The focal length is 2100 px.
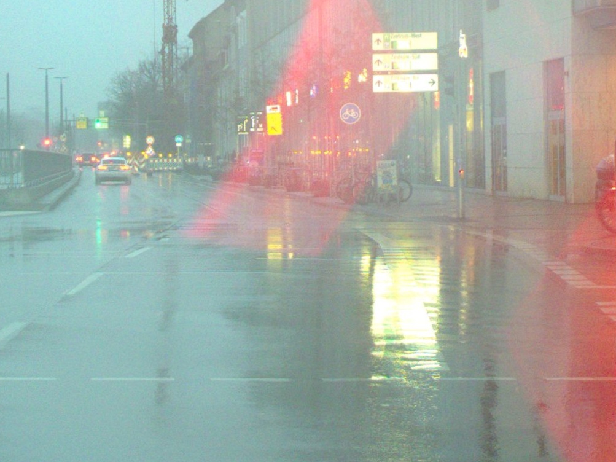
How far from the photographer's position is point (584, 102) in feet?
185

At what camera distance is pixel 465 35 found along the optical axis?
2233 inches

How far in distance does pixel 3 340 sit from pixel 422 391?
138ft

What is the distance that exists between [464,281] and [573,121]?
5.15m

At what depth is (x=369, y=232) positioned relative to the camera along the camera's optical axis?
56917 millimetres

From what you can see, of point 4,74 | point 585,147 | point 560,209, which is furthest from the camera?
point 560,209

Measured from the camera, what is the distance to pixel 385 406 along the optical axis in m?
56.8

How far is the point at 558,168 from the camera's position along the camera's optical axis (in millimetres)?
54997

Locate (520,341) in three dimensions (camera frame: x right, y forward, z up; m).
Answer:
(5.68, 56.74, -2.93)

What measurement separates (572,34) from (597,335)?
7.59m

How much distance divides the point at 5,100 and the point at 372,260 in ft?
61.5

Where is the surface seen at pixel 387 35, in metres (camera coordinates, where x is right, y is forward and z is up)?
(2.35, 61.96, 5.72)

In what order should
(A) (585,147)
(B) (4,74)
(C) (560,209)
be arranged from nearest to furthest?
(B) (4,74), (A) (585,147), (C) (560,209)

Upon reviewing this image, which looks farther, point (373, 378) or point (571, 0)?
point (373, 378)

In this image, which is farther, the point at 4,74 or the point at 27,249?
the point at 27,249

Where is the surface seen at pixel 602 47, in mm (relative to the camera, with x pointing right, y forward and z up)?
(7109, 51058, 4398)

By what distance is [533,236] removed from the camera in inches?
2234

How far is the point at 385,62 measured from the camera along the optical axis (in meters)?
56.8

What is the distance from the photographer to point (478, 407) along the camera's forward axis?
5676cm

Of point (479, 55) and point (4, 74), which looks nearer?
point (4, 74)

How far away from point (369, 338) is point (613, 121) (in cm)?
978

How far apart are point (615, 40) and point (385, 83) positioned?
490 inches

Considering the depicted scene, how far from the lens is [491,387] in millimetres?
56923
